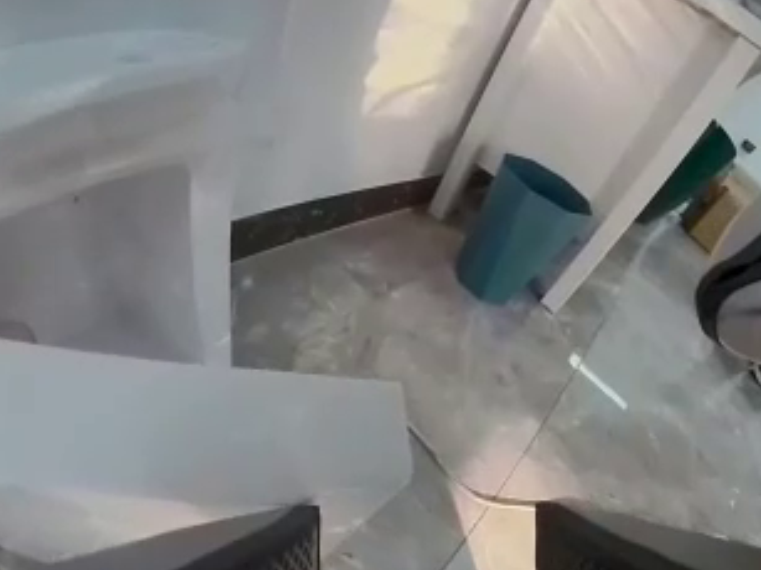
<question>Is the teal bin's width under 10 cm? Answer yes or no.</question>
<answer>no</answer>
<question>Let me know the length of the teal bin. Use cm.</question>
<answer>34.0 cm</answer>
